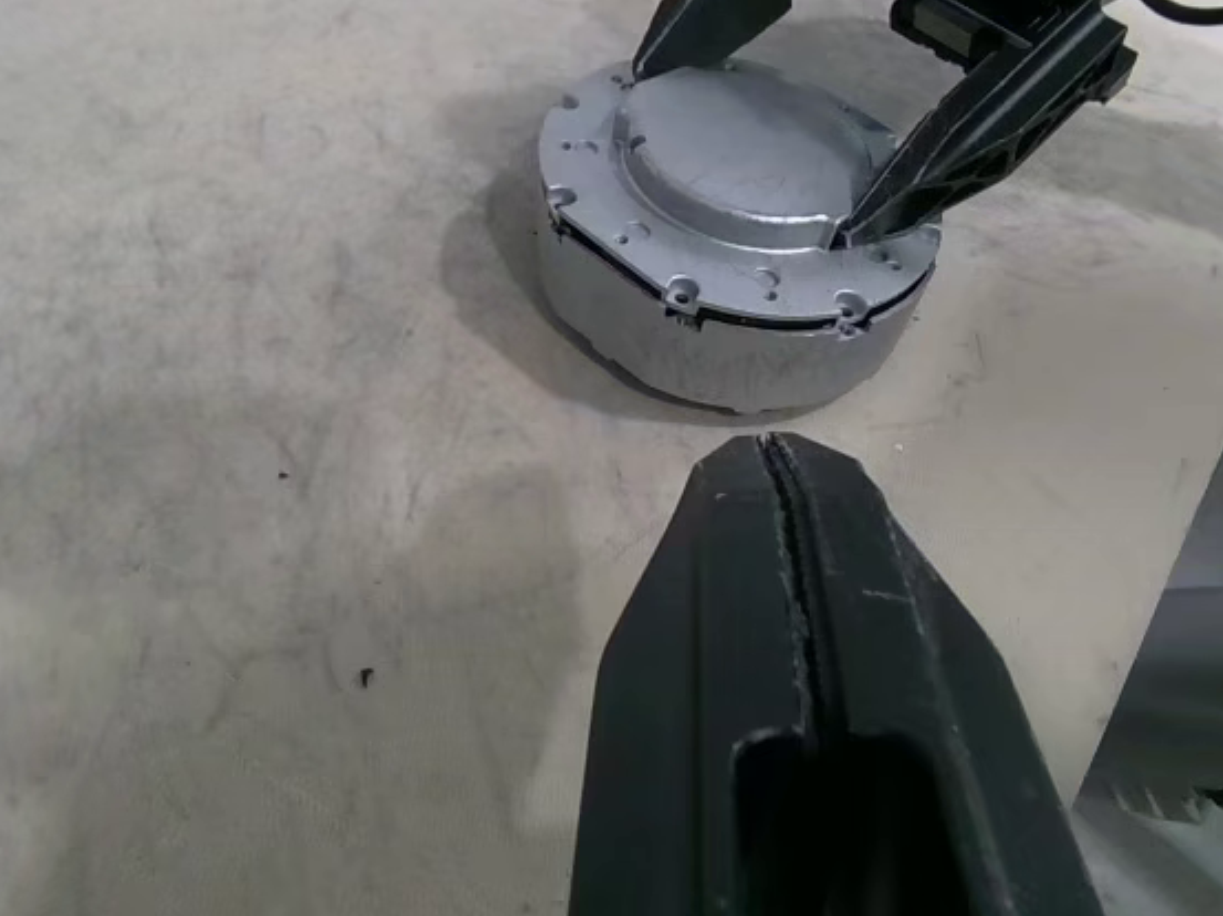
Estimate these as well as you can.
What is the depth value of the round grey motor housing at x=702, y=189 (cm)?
About 18.3 cm
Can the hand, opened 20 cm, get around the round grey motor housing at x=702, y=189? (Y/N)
Y
